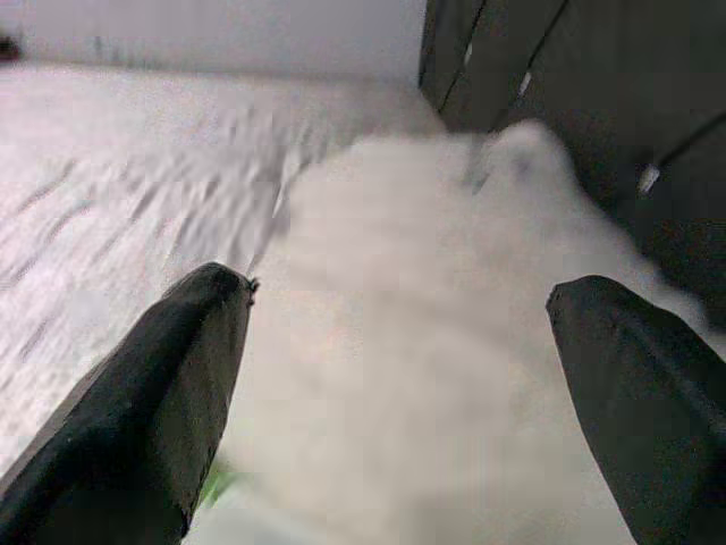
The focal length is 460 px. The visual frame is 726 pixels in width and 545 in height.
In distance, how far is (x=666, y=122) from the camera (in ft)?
1.15

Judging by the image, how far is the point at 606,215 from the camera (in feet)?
1.37

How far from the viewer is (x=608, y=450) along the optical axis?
0.266ft

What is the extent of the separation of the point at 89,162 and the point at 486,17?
2.168 ft

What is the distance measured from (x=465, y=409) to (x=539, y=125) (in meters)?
0.43

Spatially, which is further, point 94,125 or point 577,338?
point 94,125

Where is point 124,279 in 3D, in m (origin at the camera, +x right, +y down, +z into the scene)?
(-0.259, 0.014, 0.502)

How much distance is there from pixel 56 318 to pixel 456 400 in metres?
0.41

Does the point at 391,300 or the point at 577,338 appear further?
the point at 391,300

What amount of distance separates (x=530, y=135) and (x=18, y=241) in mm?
595

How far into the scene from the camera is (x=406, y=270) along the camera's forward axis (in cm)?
26.6

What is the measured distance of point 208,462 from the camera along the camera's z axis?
8.0 cm

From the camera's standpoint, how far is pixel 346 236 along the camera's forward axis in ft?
0.95

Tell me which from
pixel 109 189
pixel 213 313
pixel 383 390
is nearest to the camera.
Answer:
pixel 213 313

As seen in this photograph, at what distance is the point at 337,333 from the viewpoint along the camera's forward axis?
231 mm

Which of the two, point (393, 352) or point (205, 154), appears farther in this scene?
point (205, 154)

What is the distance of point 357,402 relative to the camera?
0.20m

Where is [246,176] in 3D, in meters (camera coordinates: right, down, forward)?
(-0.185, -0.144, 0.739)

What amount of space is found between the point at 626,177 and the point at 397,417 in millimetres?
318

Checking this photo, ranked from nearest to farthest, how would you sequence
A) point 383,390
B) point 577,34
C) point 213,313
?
point 213,313, point 383,390, point 577,34

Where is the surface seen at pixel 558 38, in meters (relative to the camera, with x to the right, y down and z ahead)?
(0.212, -0.247, 0.499)

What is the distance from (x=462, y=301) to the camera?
0.836ft

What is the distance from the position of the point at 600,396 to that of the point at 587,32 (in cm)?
47.9
